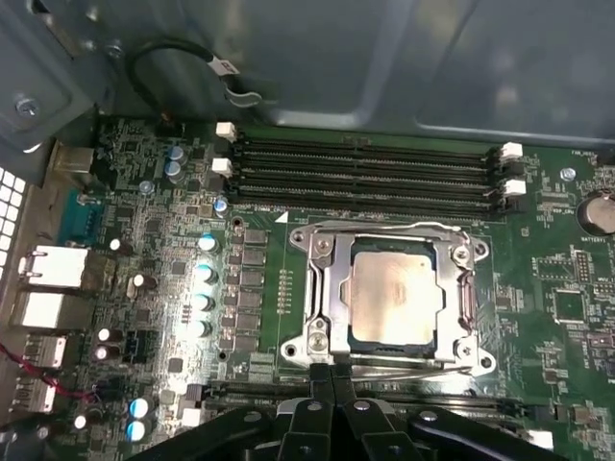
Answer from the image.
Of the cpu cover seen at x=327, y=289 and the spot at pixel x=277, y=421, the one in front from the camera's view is the spot at pixel x=277, y=421.
